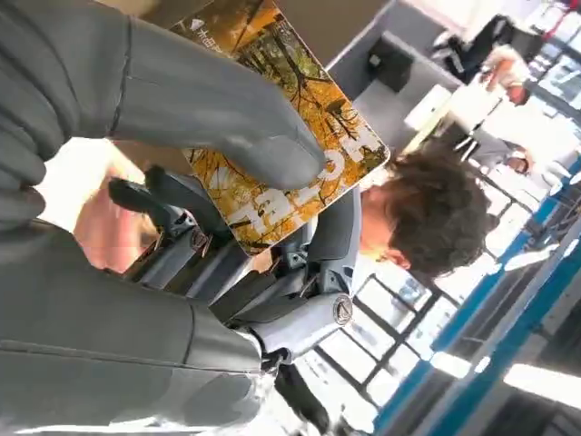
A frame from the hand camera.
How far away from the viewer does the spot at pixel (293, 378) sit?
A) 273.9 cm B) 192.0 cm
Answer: B) 192.0 cm
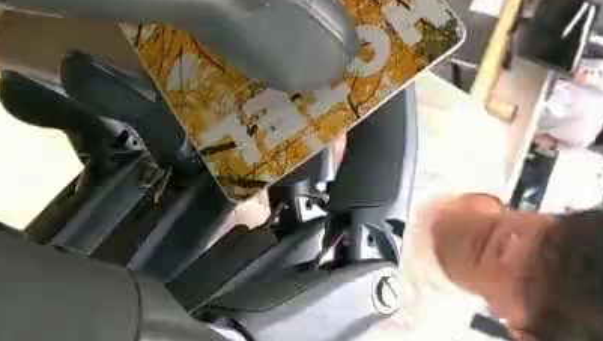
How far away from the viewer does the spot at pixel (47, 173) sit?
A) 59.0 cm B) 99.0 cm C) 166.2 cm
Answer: A) 59.0 cm
